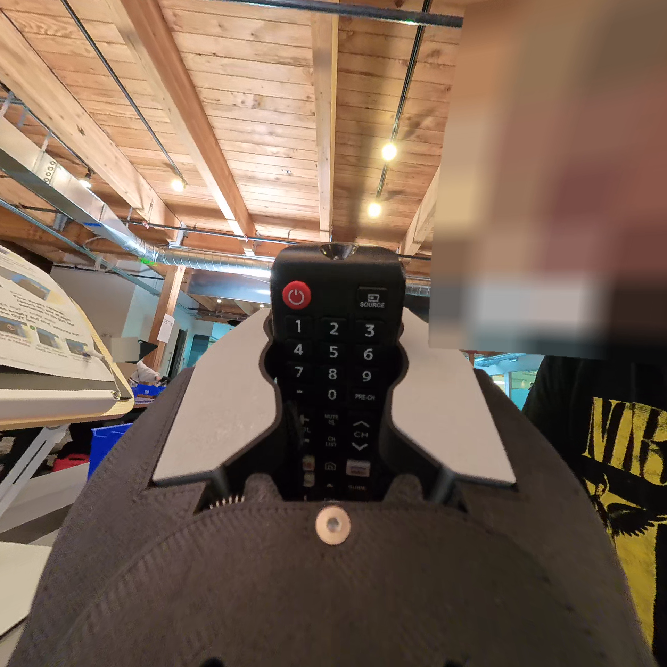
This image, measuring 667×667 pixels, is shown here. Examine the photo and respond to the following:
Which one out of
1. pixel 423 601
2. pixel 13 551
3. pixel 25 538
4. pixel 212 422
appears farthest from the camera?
pixel 25 538

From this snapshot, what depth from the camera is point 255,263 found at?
419.0 centimetres

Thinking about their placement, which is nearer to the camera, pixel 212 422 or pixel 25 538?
pixel 212 422

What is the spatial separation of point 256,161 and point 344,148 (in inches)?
40.80

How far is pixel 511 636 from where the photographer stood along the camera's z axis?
3.8 centimetres

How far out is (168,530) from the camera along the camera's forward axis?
52 millimetres

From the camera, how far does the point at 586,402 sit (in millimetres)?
336

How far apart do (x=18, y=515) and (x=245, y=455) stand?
1.835 ft

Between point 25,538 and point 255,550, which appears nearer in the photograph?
point 255,550

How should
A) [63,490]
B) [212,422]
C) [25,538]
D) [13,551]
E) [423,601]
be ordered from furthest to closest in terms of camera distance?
[63,490] > [25,538] > [13,551] > [212,422] > [423,601]

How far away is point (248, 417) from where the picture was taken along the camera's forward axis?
0.240ft

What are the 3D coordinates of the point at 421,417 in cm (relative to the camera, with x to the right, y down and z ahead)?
(2.3, 2.2, 7.3)

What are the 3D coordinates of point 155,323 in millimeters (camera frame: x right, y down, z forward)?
(-2742, -158, 4301)

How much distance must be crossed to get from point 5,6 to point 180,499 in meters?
3.93

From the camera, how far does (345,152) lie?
2907 millimetres

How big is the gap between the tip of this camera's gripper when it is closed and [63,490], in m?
0.62

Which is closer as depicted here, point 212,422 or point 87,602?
point 87,602

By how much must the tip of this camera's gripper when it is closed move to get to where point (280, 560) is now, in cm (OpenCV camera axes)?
(-0.9, 4.7, -9.8)

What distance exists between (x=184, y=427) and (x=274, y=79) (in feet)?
10.21

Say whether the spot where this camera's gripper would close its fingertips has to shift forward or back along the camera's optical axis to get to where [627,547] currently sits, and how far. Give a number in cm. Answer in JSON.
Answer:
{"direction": "forward", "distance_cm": 11.9}

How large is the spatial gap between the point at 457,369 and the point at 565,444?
392mm

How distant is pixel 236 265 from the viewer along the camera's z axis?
4.20m

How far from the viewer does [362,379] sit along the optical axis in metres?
0.10

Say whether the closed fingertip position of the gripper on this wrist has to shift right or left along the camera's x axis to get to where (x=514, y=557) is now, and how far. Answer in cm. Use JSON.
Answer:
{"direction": "right", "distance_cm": 2.9}

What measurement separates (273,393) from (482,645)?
0.203 ft

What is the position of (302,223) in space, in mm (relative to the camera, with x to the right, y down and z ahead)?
(-468, -1650, 4213)

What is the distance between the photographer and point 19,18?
2.11 metres
